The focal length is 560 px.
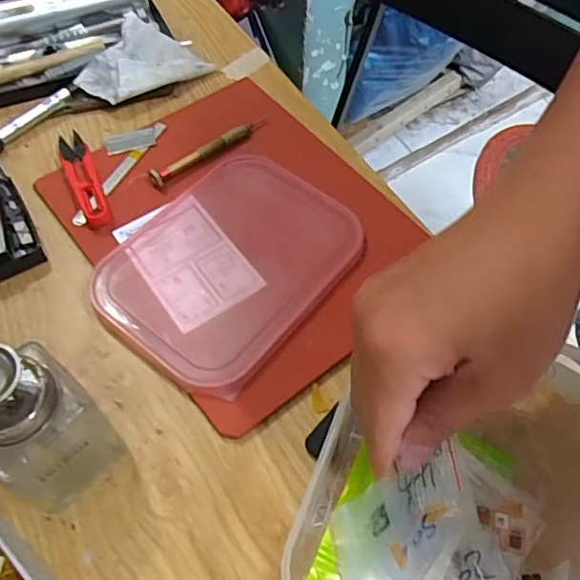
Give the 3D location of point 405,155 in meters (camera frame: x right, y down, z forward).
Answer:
(0.274, -0.317, 1.330)

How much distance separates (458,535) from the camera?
0.29m

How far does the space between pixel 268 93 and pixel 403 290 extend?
12.04 inches

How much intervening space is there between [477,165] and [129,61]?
1.14m

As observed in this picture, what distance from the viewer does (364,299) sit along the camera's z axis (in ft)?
0.80

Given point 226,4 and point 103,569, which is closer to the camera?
point 103,569

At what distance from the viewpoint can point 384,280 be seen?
24.0 centimetres

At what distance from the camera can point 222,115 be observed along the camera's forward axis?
17.94 inches

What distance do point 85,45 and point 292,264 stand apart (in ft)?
0.91

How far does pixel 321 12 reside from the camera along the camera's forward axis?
85.3cm

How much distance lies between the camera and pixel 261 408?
33.5 cm

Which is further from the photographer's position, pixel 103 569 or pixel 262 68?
pixel 262 68

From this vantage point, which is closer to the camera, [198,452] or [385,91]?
[198,452]

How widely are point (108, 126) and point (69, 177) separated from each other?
0.07m

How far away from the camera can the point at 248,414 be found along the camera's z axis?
332mm

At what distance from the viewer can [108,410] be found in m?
0.34

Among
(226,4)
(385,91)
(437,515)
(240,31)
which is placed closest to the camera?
(437,515)

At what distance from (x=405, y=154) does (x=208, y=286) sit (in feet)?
3.48

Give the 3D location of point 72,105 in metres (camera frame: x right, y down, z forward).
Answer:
(-0.176, -0.150, 0.456)

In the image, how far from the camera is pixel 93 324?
36.1cm

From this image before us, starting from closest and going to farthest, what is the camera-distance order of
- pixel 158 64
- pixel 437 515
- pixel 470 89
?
1. pixel 437 515
2. pixel 158 64
3. pixel 470 89

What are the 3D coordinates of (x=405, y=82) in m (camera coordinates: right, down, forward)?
(0.243, -0.434, 1.177)
